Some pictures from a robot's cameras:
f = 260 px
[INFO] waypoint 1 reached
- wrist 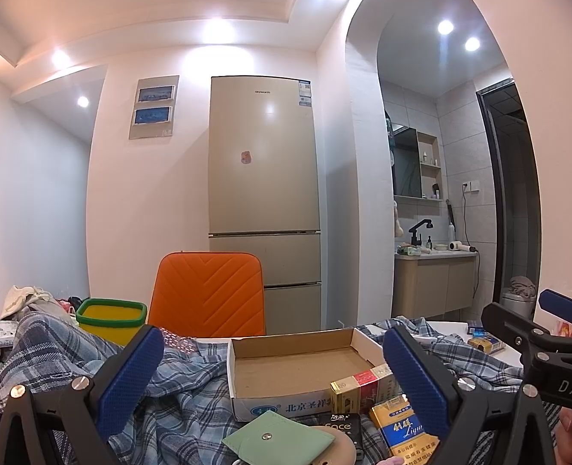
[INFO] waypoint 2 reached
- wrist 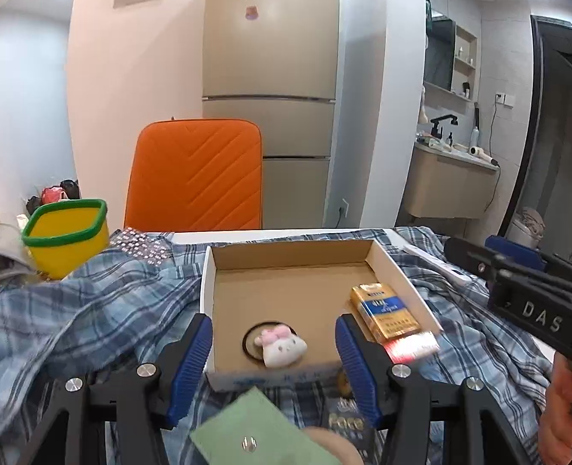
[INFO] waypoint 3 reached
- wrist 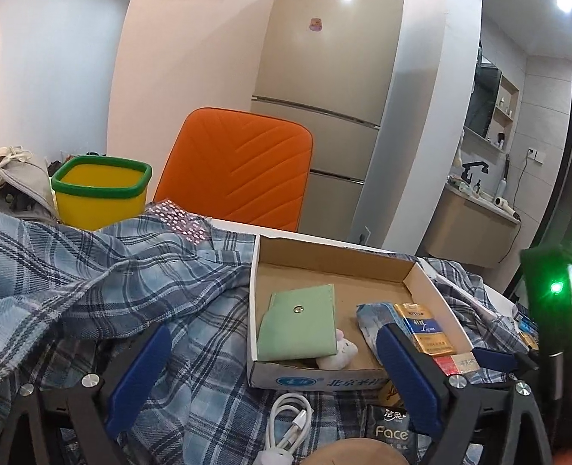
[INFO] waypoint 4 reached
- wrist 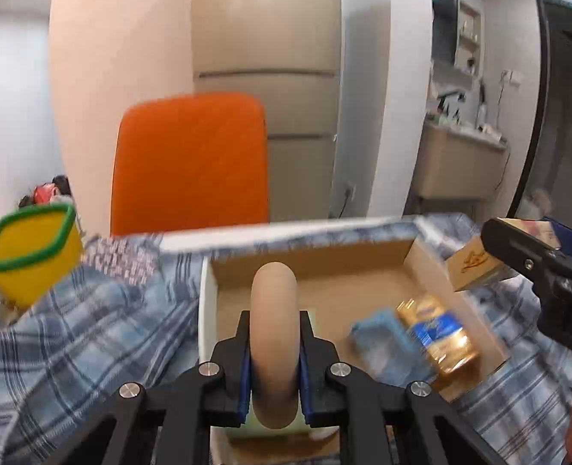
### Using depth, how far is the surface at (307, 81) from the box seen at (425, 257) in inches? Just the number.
31.2

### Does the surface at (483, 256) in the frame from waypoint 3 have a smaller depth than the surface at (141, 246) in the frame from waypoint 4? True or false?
false

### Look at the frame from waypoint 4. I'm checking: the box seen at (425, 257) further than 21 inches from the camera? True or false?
false

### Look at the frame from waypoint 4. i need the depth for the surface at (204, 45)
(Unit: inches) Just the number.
26.7

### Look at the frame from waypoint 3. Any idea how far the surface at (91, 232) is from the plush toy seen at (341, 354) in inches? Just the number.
9.6

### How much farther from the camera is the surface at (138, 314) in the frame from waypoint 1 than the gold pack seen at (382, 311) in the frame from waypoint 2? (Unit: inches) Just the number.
6.3

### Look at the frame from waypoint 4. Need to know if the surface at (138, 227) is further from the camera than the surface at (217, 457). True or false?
true

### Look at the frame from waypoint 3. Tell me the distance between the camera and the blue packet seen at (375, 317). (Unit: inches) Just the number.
10.3

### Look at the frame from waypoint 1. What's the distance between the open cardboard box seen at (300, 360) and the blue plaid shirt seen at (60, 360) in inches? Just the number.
15.1

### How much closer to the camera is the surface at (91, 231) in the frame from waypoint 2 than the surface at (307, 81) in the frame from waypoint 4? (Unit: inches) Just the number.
21.6

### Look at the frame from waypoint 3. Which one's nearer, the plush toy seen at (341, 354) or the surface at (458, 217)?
plush toy seen at (341, 354)

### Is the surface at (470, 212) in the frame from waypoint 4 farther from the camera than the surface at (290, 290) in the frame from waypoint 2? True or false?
true

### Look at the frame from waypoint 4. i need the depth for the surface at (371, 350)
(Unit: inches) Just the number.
7.6

